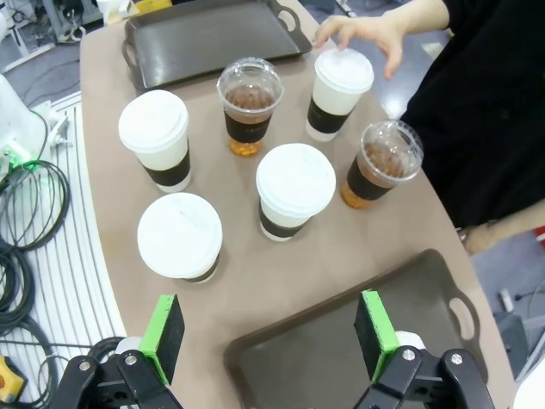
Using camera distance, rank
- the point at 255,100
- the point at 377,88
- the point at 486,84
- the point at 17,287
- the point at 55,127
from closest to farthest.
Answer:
the point at 255,100 < the point at 486,84 < the point at 17,287 < the point at 55,127 < the point at 377,88

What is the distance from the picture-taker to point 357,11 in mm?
2199

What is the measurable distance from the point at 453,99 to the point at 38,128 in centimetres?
96.5

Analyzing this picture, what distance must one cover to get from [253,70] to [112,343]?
0.541m

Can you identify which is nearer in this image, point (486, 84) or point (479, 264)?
point (486, 84)

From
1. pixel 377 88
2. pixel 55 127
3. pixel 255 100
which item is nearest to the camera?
pixel 255 100

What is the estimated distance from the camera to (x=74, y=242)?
1.899 ft

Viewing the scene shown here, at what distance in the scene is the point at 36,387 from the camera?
438 mm

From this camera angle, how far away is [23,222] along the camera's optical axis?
0.574 meters

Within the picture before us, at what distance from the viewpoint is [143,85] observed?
21.70 inches

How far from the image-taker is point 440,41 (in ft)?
7.209

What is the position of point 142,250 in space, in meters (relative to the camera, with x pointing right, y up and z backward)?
(-0.132, -0.047, -0.297)

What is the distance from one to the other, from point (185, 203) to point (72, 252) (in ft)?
1.432

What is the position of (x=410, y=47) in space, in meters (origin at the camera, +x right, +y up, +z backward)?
(1.081, 1.244, -2.086)

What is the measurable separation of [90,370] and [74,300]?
0.593 metres

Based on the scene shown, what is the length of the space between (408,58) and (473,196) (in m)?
1.943

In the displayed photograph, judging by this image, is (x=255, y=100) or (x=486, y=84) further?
(x=486, y=84)

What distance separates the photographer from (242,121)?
42.7 centimetres

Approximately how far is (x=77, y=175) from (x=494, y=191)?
902mm

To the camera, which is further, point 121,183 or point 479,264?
point 479,264

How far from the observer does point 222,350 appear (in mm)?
411

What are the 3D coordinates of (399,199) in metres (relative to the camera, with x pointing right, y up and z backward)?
(0.230, 0.010, -0.538)

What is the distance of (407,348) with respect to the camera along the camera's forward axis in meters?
0.088
